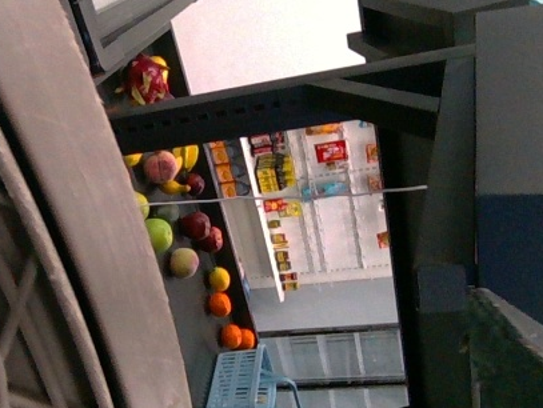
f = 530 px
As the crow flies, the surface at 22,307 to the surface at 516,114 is 33.1 cm.
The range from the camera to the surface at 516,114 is 33.4 cm.
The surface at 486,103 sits 35.7 cm from the camera.
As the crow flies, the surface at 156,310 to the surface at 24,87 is 3.6 cm.
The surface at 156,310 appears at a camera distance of 7.6 cm.
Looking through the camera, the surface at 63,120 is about 6.3 cm away.
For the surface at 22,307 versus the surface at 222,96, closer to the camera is the surface at 22,307.
